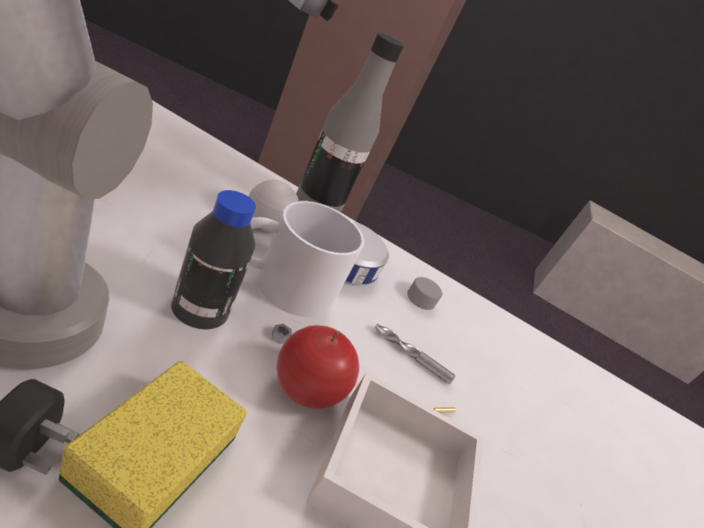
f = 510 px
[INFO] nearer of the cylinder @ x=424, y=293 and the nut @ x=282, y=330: nut
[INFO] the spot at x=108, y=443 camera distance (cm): 29.5
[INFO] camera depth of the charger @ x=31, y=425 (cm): 28.1
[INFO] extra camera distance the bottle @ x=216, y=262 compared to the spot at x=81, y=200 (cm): 9.1
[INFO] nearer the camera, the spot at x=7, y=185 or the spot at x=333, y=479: spot at x=7, y=185
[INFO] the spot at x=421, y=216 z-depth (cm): 275.7
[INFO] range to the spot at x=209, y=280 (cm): 40.5
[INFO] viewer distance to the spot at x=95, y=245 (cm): 46.2
